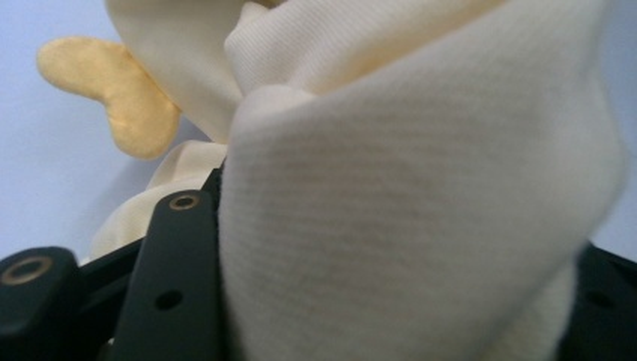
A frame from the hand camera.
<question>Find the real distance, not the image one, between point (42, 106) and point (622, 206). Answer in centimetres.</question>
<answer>roughly 31 centimetres</answer>
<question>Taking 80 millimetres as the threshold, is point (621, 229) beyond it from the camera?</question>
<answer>yes</answer>
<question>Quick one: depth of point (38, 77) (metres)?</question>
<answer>Roughly 0.16 metres from the viewpoint.</answer>
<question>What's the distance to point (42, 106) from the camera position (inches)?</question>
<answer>Depth: 6 inches.</answer>
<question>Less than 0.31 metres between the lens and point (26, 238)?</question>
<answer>yes</answer>
